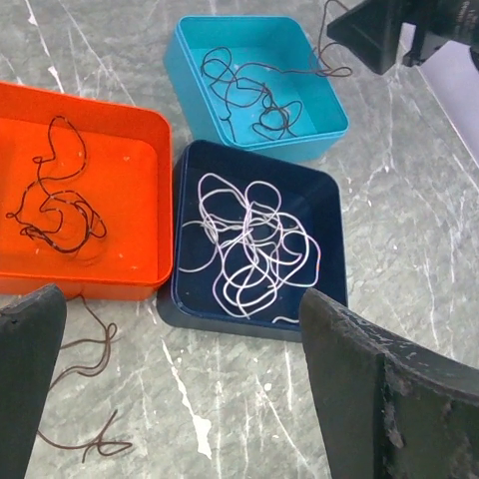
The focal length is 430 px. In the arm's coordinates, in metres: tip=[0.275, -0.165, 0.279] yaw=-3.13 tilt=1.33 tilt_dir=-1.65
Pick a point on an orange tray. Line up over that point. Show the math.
Orange tray: pixel (136, 263)
Spot straight below the gripper: (84, 379)
Gap right in the image: about 0.037 m
Gap up in the image: about 0.112 m
Image right, in the arm's axes = (cos(yaw), sin(yaw)) = (cos(-3.13), sin(-3.13)) = (-1.000, -0.012)
Image up, in the arm's axes = (-sin(yaw), cos(yaw)) = (0.012, -1.000)
Move = gap right * image right + gap up * image up = 0.037 * (-1.000, -0.012) + 0.112 * (0.012, -1.000) = (-0.036, -0.112) m
Goal = tip + move = (0.275, -0.165) + (-0.036, -0.112) = (0.239, -0.277) m
Length of the move = sqrt((-0.036)^2 + (-0.112)^2) = 0.118 m
Lined up to begin with (within 0.02 m)? 0.118 >= 0.02, so no
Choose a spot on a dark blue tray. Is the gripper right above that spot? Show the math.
Dark blue tray: pixel (315, 209)
Spot straight below the gripper: (84, 379)
Gap right in the image: about 0.242 m
Gap up in the image: about 0.202 m
Image right, in the arm's axes = (cos(yaw), sin(yaw)) = (cos(-3.13), sin(-3.13)) = (-1.000, -0.012)
Image up, in the arm's axes = (-sin(yaw), cos(yaw)) = (0.012, -1.000)
Move = gap right * image right + gap up * image up = 0.242 * (-1.000, -0.012) + 0.202 * (0.012, -1.000) = (-0.240, -0.205) m
Goal = tip + move = (0.275, -0.165) + (-0.240, -0.205) = (0.035, -0.370) m
Length of the move = sqrt((-0.240)^2 + (-0.205)^2) = 0.316 m
Lined up (within 0.02 m)? 0.316 >= 0.02, so no
